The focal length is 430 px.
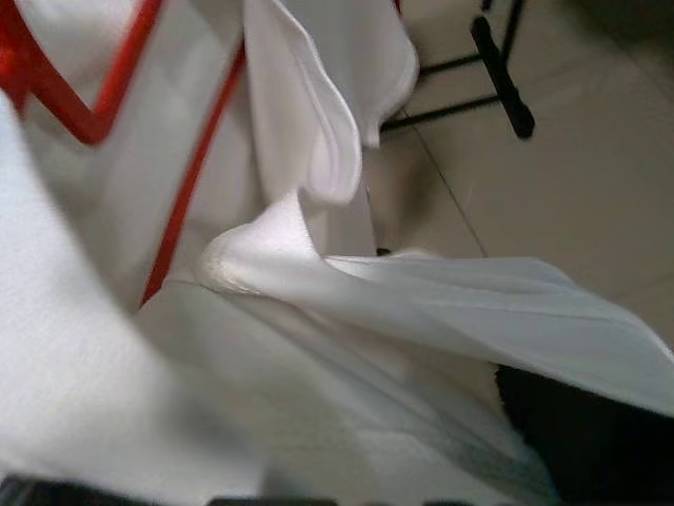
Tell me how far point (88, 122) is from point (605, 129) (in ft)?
3.711

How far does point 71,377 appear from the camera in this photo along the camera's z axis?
61 mm

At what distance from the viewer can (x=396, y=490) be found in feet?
0.237

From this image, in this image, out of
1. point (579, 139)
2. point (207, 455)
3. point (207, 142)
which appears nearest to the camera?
point (207, 455)

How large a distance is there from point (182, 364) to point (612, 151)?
3.691 feet

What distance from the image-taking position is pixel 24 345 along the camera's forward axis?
0.061 metres

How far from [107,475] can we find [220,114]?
120mm

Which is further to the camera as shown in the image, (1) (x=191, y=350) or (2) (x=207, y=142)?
(2) (x=207, y=142)

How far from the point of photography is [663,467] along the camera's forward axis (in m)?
0.076

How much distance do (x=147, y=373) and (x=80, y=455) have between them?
13mm

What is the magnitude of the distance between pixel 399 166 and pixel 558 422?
100.0 centimetres

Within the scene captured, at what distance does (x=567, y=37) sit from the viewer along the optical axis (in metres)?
1.104

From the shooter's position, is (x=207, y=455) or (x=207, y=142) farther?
(x=207, y=142)

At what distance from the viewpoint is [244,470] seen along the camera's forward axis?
0.061 meters

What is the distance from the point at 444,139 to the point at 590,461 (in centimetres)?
105.0

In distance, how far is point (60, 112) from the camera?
11.5 cm

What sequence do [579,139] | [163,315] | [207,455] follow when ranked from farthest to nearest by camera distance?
[579,139] > [163,315] > [207,455]

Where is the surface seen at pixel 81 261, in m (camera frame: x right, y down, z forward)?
(-0.041, 0.003, 0.067)

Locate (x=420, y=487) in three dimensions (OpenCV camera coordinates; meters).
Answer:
(0.015, 0.043, 0.075)

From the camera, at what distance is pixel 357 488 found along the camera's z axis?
0.069 meters

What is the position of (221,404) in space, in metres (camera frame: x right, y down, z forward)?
(-0.019, 0.026, 0.068)

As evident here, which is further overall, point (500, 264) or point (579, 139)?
point (579, 139)

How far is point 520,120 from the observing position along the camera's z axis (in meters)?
1.024
